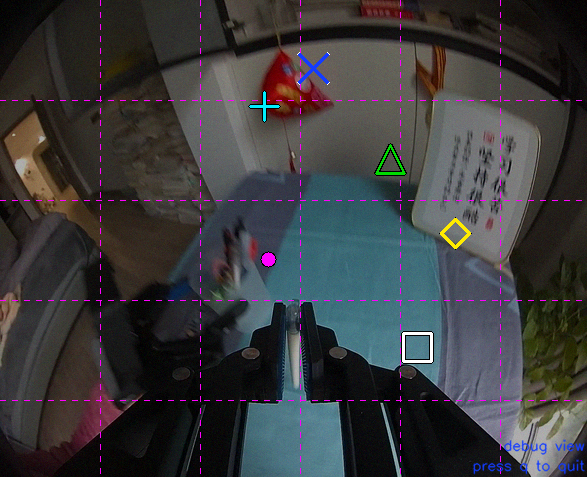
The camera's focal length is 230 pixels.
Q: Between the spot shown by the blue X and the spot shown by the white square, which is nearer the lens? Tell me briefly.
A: the spot shown by the white square
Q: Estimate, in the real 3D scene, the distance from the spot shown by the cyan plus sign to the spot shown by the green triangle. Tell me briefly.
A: Somewhere around 39.1 centimetres.
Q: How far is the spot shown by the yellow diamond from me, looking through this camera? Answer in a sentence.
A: Its depth is about 29.5 centimetres.
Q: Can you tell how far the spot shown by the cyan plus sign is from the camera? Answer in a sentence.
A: The spot shown by the cyan plus sign sits about 43.3 centimetres away.
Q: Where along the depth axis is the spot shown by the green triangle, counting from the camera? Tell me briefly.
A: Roughly 59.0 centimetres from the viewpoint.
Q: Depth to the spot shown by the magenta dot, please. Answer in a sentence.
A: It's roughly 35.7 centimetres from the lens.
